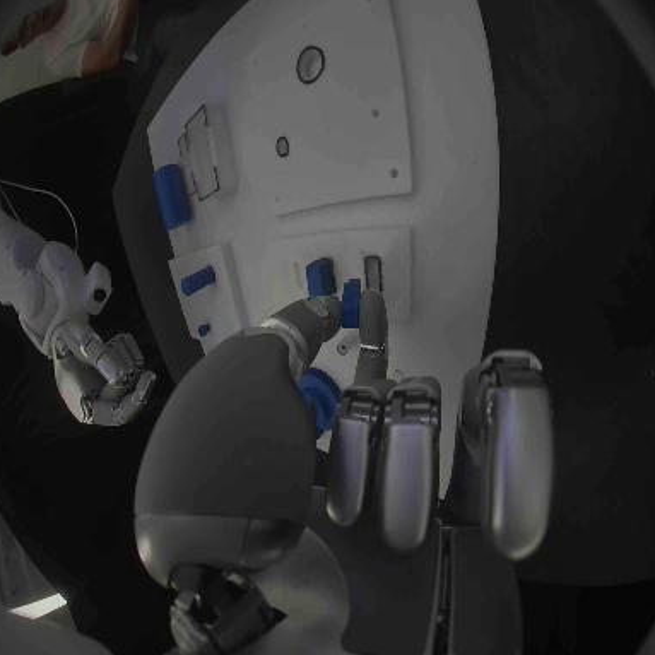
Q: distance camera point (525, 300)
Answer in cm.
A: 11.1 cm.
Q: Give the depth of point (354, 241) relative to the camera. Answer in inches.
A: 5.8 in.
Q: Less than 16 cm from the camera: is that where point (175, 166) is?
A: No.
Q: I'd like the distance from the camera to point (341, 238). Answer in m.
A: 0.152 m.
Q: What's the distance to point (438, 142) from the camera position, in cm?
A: 10.7 cm.
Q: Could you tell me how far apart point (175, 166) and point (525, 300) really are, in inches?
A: 13.0 in.
